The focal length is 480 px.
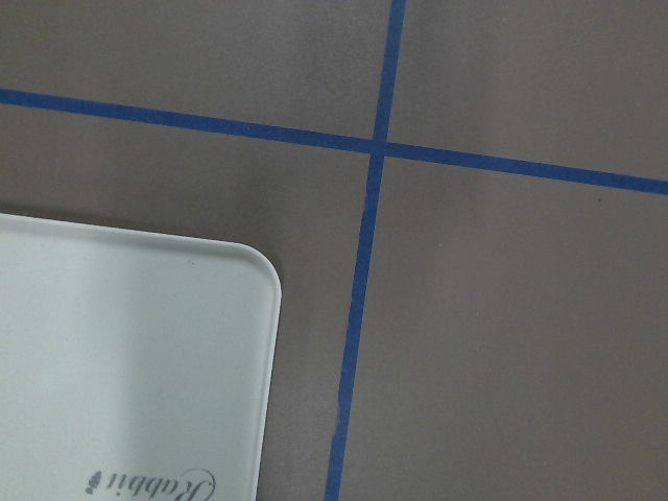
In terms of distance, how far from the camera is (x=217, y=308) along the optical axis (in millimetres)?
338

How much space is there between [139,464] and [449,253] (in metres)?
0.265

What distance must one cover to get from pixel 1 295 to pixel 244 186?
18.5cm

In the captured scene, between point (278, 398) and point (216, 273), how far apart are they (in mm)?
98

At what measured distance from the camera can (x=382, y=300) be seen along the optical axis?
1.129 ft

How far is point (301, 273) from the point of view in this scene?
13.45 inches

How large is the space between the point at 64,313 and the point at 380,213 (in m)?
0.232

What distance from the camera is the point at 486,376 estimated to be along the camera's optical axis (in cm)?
34.7

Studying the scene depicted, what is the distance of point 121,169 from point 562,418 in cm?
36.2

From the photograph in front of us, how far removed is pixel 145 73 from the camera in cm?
33.7

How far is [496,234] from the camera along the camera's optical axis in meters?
0.347

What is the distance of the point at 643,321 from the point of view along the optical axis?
0.351m

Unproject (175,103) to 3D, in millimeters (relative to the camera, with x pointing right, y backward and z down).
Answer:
(-111, -338, -102)

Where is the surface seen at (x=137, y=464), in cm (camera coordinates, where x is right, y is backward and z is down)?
(-13.8, -33.6, 15.1)

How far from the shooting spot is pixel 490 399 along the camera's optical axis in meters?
0.347

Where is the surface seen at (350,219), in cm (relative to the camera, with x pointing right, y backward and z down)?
(1.1, -34.3, -2.1)

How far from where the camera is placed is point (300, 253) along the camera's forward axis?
1.121 feet

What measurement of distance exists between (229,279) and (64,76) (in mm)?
182
